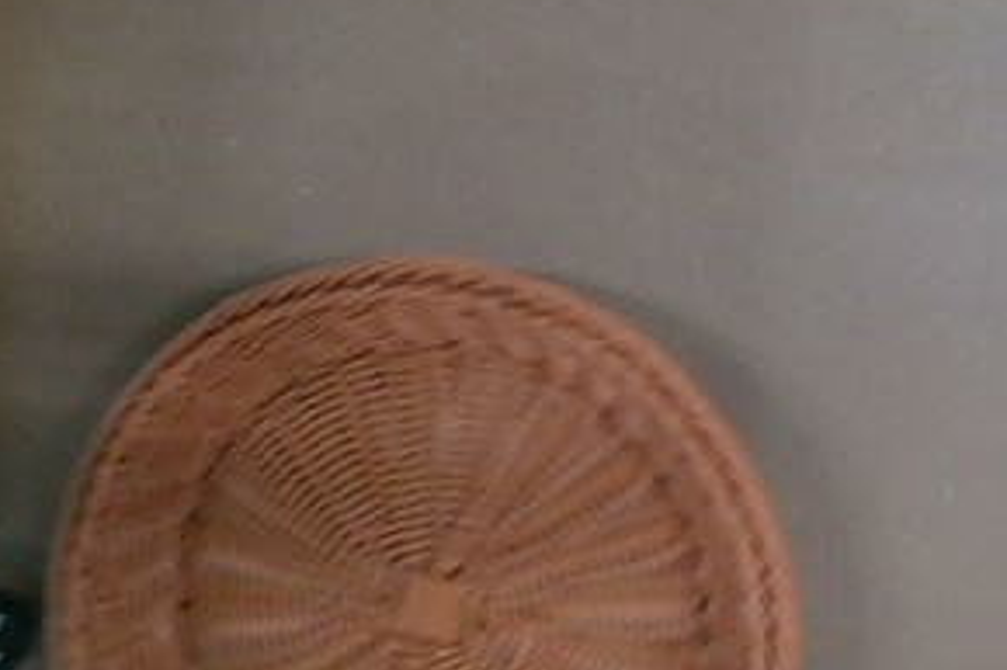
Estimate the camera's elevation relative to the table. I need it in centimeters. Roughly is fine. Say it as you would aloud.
Fifty-five centimetres.
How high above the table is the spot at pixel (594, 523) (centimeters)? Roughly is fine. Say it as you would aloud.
Two centimetres.
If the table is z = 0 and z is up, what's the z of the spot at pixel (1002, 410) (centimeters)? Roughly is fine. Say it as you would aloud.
Zero centimetres.
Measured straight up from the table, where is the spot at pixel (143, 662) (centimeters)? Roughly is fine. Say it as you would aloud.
Three centimetres.
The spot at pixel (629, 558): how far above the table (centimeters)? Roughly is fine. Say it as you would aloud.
Two centimetres.
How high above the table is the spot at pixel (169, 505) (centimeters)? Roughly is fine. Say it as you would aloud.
Two centimetres.
